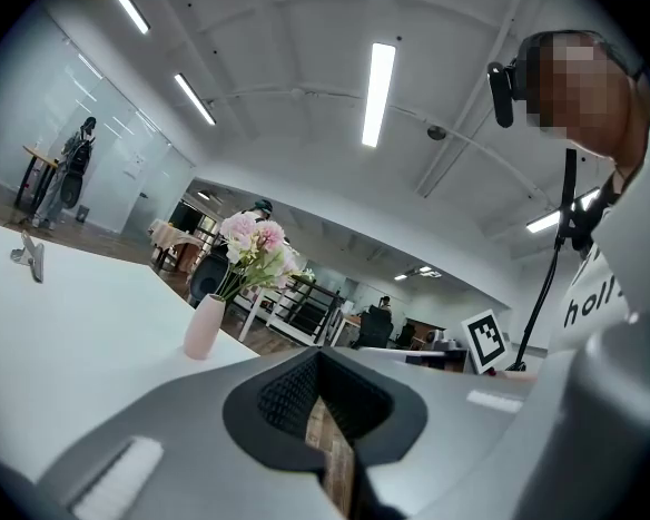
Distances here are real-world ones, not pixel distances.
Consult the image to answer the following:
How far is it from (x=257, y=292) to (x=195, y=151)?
432.0 centimetres

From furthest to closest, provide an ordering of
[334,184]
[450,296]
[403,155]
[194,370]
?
1. [450,296]
2. [334,184]
3. [403,155]
4. [194,370]

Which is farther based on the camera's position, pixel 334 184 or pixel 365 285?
pixel 365 285

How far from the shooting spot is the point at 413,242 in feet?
9.16

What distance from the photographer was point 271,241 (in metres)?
0.29

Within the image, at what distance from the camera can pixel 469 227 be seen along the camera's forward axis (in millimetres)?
2717

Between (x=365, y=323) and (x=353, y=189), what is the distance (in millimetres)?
2395

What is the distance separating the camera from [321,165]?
3244mm

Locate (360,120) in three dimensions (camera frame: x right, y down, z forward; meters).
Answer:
(0.614, -2.422, 2.427)

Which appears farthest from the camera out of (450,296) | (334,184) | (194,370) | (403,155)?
(450,296)

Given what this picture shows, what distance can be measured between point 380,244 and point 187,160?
195.05 inches

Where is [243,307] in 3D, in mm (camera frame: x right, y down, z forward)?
(-1429, 834, 2691)

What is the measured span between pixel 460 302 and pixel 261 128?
689.6 cm

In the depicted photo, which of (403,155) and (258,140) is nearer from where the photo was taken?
(403,155)

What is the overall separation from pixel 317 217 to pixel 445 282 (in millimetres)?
4376

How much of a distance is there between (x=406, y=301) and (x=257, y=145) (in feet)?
20.03

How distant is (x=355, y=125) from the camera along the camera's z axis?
2547mm

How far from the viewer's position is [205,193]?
536.2 cm

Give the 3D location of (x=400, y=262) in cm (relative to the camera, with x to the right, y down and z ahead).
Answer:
(237.5, 6.1, 506.3)

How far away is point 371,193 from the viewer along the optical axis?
9.906 ft

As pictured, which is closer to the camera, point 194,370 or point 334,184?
point 194,370

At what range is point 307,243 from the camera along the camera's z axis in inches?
220.45

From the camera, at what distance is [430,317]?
4662mm
